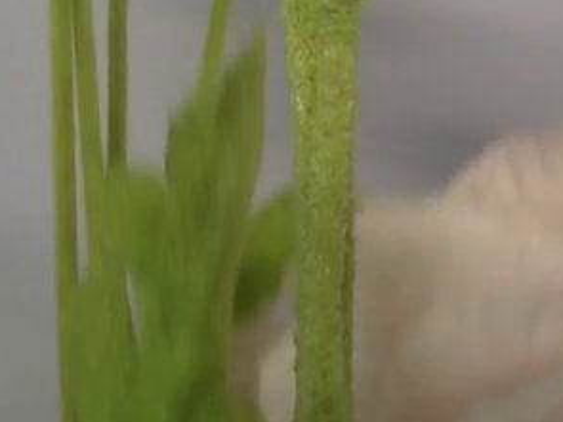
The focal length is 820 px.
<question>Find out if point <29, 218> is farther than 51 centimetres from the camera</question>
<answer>no</answer>
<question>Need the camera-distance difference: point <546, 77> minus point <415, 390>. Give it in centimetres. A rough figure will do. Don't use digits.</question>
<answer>twenty-one centimetres</answer>
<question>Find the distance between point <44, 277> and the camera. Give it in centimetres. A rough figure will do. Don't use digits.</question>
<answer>thirty-nine centimetres</answer>
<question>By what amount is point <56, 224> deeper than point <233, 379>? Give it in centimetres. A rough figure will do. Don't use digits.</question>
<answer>twenty-six centimetres</answer>
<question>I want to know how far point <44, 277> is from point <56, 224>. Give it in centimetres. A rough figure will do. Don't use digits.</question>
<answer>three centimetres</answer>
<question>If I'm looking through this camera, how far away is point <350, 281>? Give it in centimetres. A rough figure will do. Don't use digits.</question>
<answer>nine centimetres</answer>
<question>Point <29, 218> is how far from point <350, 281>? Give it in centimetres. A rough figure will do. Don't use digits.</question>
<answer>thirty-two centimetres</answer>
